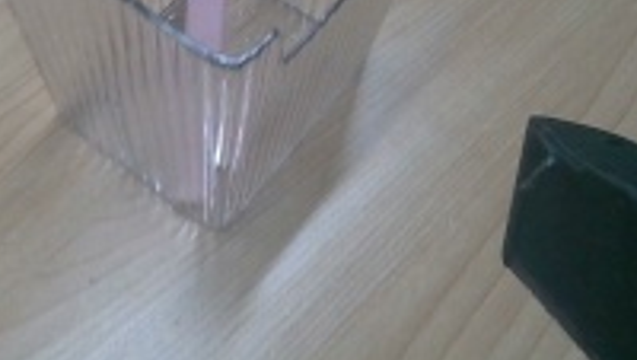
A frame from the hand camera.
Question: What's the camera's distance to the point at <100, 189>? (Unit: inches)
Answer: 9.3 inches

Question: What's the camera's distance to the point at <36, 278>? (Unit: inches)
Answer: 8.6 inches

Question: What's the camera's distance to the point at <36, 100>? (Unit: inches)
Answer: 9.8 inches

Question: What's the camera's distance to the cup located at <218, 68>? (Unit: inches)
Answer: 5.7 inches

